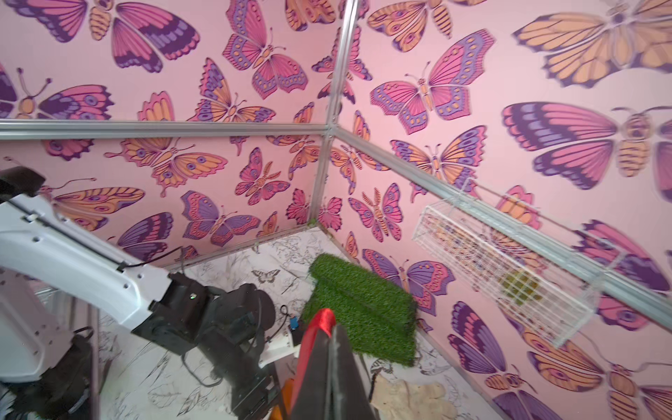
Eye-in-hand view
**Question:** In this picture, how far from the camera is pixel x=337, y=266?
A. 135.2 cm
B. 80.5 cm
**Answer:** B.

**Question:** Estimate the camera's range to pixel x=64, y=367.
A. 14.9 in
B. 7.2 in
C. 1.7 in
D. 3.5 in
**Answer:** A.

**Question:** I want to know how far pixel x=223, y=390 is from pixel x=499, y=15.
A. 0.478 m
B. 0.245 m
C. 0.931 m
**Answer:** C.

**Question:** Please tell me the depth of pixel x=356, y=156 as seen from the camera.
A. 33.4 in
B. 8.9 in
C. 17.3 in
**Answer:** A.

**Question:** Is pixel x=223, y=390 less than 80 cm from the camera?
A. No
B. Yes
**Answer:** B.

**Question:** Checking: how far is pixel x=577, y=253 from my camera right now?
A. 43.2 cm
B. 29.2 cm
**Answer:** A.

